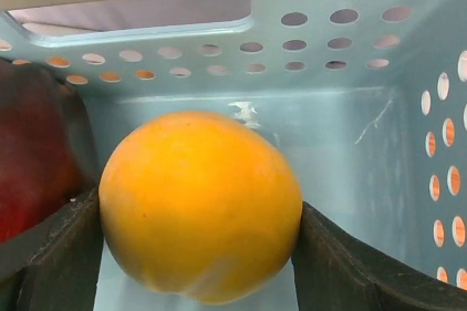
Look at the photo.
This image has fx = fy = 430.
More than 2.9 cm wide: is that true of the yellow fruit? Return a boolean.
True
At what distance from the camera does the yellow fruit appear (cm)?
10.8
